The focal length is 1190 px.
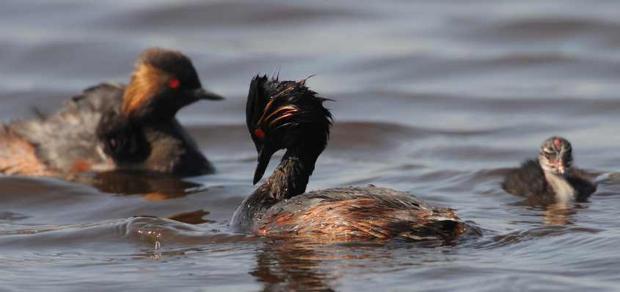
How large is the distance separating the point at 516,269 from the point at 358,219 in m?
1.23

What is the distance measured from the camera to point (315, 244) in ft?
27.8

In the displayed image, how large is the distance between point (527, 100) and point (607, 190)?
4.98 meters

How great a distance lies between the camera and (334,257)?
8.09m

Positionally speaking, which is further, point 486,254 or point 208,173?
point 208,173

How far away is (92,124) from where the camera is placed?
12.9 metres

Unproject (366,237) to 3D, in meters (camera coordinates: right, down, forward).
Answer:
(0.40, 0.65, 8.41)

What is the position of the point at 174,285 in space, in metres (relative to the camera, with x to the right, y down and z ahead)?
(-0.87, 0.89, 7.64)

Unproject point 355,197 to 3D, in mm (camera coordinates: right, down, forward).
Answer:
(326, 368, 8523)

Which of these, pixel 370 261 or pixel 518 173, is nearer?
pixel 370 261

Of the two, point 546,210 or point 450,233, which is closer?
point 450,233

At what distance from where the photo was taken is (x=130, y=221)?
938 centimetres

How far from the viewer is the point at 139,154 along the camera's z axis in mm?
12742

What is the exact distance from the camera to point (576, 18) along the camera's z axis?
19734 mm

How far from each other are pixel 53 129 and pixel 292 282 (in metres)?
6.11

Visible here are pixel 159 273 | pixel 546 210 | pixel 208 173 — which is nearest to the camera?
pixel 159 273

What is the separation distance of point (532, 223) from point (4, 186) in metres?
5.34

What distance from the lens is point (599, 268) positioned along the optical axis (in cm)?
785

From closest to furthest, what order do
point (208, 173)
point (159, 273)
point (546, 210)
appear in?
point (159, 273) < point (546, 210) < point (208, 173)

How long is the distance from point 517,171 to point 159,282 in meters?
4.97

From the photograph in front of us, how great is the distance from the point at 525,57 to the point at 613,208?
826 cm

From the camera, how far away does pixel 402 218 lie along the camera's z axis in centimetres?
836

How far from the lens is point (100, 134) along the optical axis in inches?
495
